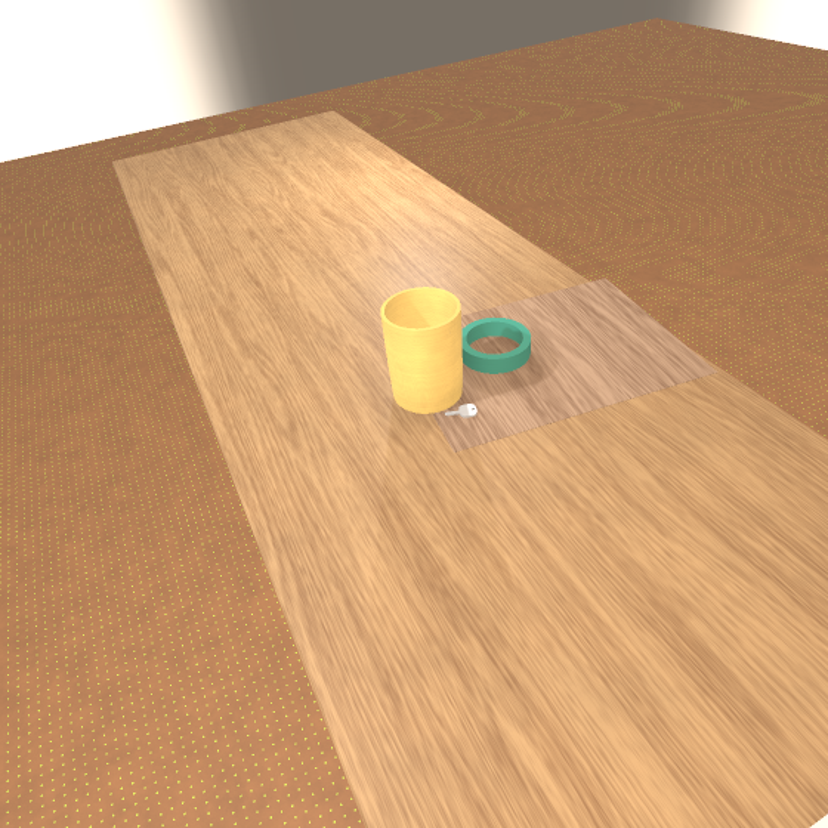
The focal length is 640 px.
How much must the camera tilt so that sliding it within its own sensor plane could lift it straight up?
41 deg.
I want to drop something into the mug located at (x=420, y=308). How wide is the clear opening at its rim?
8.5 cm.
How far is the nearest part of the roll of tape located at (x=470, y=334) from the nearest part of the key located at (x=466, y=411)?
6.8 cm.
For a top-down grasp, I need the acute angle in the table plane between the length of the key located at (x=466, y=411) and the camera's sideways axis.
7 deg.
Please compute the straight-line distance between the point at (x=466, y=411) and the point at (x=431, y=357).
9.2 cm.
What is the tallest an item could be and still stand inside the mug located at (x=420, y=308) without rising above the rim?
12.2 cm.
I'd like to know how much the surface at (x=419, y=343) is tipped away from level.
90 deg.
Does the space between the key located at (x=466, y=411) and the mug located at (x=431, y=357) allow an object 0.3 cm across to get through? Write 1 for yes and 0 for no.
1
